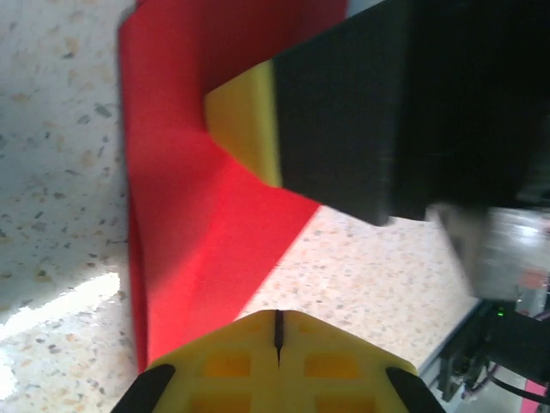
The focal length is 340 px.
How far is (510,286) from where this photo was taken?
0.072m

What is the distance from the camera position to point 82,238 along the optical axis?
103mm

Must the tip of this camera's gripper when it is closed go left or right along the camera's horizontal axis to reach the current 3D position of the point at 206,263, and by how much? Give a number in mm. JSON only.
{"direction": "left", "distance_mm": 29}

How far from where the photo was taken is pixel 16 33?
8.3 centimetres

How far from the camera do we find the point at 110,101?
0.100 meters

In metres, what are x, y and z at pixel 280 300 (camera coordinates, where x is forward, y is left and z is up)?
(0.165, -0.003, -0.047)

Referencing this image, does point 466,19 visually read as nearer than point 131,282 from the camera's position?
Yes

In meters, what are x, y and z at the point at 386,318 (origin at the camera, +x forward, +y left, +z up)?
(0.241, -0.080, -0.081)

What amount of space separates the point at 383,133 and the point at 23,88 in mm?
94

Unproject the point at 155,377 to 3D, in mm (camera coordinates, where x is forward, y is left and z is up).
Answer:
(60, 22, -31)

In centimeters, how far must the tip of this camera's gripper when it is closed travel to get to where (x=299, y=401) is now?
3.9

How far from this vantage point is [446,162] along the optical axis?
9.0cm

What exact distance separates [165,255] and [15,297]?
0.145ft

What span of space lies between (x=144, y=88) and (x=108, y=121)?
15 mm

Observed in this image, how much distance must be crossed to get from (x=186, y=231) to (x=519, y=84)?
0.106 metres

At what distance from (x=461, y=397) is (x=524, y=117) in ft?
1.485

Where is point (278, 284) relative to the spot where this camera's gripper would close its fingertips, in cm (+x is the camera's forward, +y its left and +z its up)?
(6.9, 0.0, -0.4)

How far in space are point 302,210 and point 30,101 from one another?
0.364ft

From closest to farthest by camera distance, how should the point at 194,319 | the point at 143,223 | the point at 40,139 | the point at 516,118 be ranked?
1. the point at 516,118
2. the point at 40,139
3. the point at 143,223
4. the point at 194,319

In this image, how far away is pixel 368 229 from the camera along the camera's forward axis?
0.201 metres

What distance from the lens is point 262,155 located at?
0.316 feet

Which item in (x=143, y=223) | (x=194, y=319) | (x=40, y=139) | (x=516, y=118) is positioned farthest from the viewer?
(x=194, y=319)

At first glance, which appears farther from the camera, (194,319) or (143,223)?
(194,319)

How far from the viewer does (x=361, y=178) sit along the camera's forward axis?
3.58 inches

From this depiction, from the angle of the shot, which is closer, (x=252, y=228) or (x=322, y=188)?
(x=322, y=188)

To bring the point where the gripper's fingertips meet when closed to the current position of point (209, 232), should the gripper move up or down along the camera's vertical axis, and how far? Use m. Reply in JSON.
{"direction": "up", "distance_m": 0.024}

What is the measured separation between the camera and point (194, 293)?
133 millimetres
